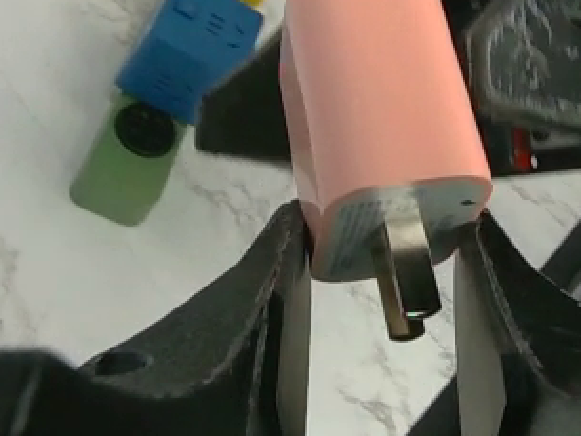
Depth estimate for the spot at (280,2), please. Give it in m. roughly 0.600 meters
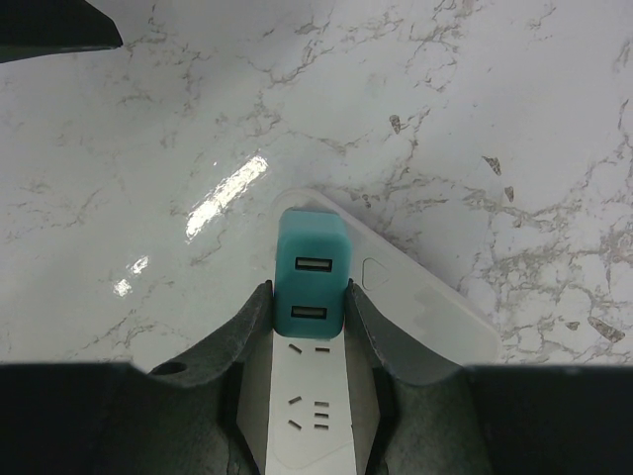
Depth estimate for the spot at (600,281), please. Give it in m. roughly 0.235 meters
